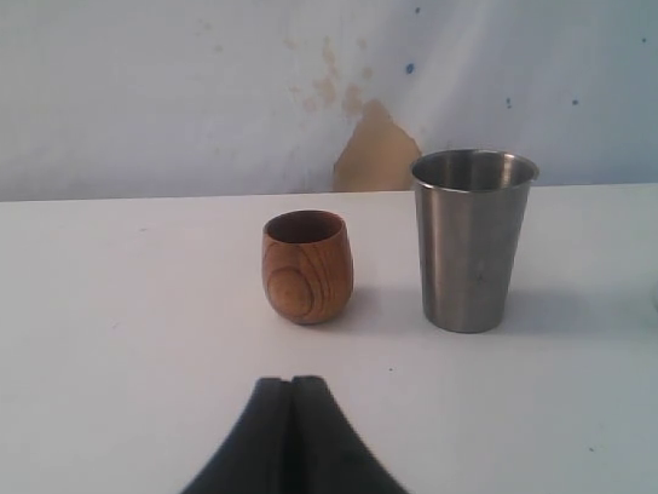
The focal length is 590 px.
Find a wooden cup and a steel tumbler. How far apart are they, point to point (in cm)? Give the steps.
Wooden cup: pixel (306, 266), depth ~ 42.9 cm
Steel tumbler: pixel (474, 242), depth ~ 39.7 cm
Gap in the image plane ~ 11.1 cm
Depth gap = 42.9 - 39.7 = 3.2 cm
Distance = sqrt(gap in the image plane**2 + depth gap**2) = sqrt(11.1**2 + 3.2**2) = 11.6 cm
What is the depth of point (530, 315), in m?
0.458
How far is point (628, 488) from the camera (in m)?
0.311
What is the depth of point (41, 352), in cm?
46.0
